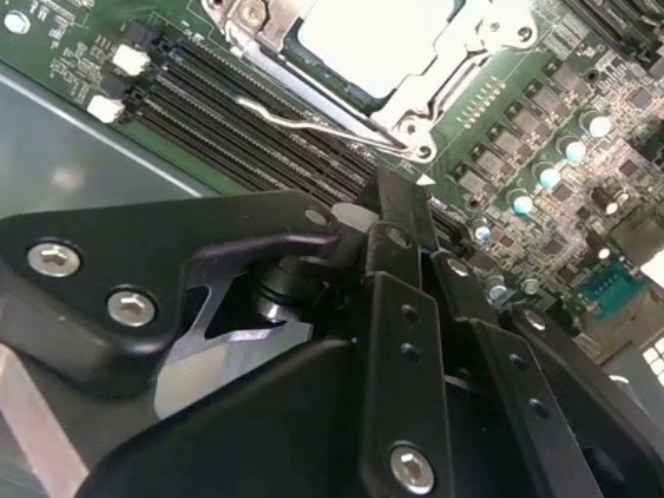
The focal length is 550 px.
Prompt: Checking: how far is the cpu at (378, 14) from the spot at (365, 241)? Answer in centimeters. Round it.
Response: ~10 centimetres

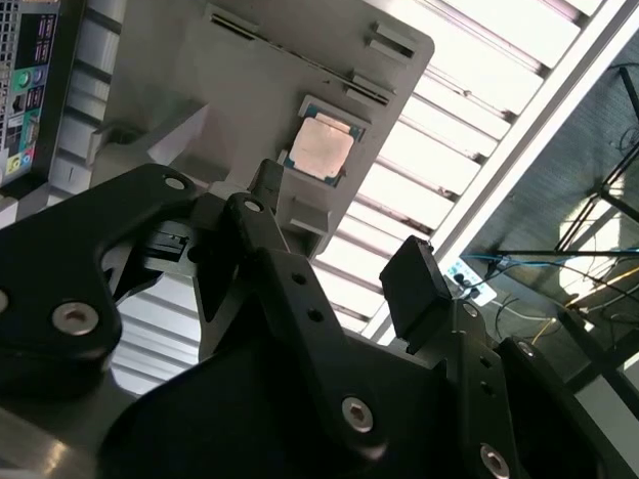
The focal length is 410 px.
Prompt: Checking: how far is the cpu at (322, 148) from the grey plastic tray at (266, 85)? Answer in centimeters. Round it.
Response: ~7 centimetres

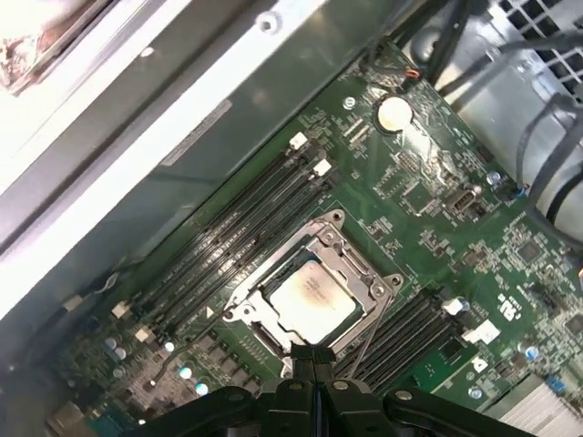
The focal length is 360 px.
Prompt: Checking: how far is the cpu at (314, 299) from the motherboard socket at (357, 264)? Answer in centimeters. Round it.
Response: ~3 centimetres

